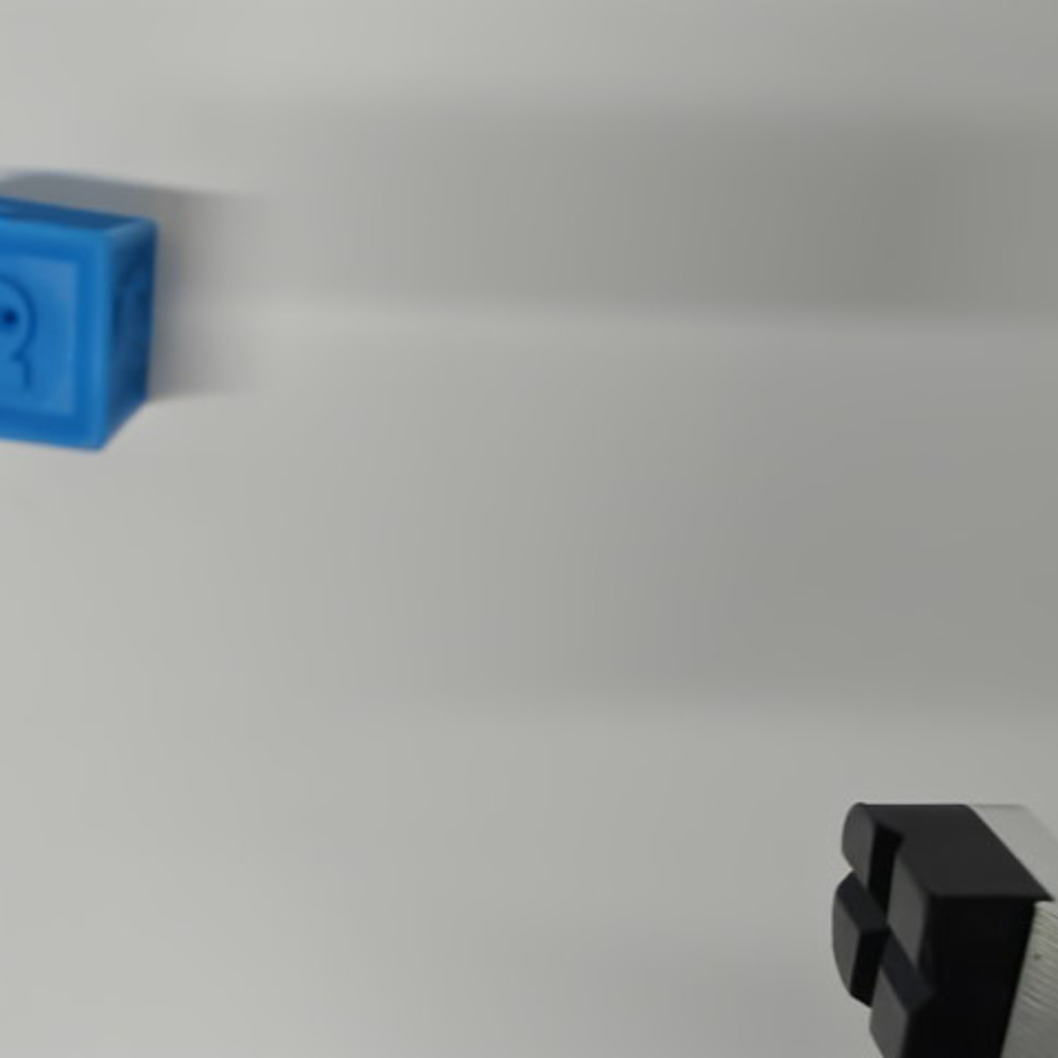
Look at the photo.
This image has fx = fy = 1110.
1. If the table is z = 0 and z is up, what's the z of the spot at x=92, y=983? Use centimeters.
0.0 cm
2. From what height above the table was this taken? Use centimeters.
32.4 cm
